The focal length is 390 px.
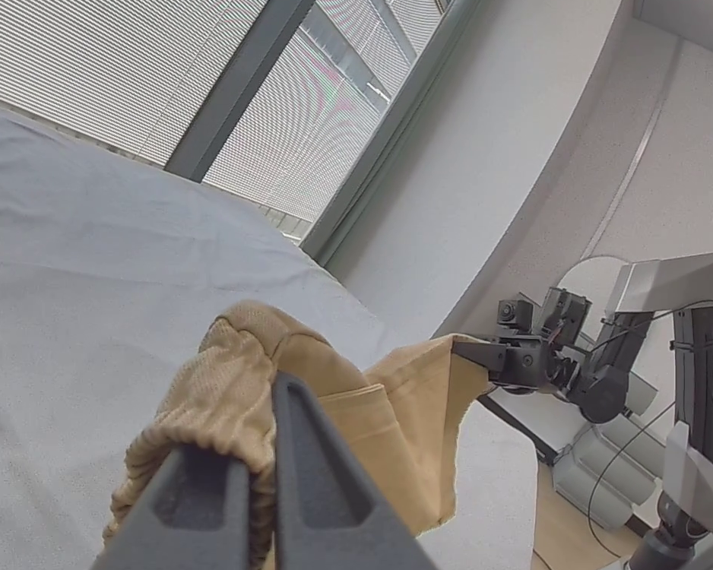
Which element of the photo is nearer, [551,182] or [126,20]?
[126,20]

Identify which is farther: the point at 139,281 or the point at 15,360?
the point at 139,281

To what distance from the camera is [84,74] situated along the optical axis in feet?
2.939

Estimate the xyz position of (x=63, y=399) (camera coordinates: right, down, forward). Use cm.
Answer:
(-27.5, 13.2, 32.5)

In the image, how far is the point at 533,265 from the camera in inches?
104.16

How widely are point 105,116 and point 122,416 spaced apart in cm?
114.2

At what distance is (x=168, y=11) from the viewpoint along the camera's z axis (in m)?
0.977

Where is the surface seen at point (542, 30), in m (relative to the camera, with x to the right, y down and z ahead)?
(1.192, -1.394, 1.980)

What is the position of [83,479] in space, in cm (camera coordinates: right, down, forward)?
(-21.7, 18.5, 28.3)

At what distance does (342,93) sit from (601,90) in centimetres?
192.0

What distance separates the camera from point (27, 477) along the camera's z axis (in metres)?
0.243

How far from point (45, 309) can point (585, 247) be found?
2.873 m

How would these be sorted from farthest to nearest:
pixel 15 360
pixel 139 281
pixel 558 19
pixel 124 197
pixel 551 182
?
pixel 551 182, pixel 558 19, pixel 124 197, pixel 139 281, pixel 15 360

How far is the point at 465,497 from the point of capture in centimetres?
71.1

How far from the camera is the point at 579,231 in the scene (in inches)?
100.44

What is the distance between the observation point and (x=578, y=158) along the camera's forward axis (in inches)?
99.15

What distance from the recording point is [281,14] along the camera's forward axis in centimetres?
125.3

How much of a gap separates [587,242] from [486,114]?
1.133 meters

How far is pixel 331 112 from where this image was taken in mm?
1827

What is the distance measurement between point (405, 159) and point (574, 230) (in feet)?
4.165

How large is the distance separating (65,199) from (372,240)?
1830 millimetres

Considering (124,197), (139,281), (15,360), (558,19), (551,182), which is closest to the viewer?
(15,360)

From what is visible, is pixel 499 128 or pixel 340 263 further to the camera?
pixel 340 263
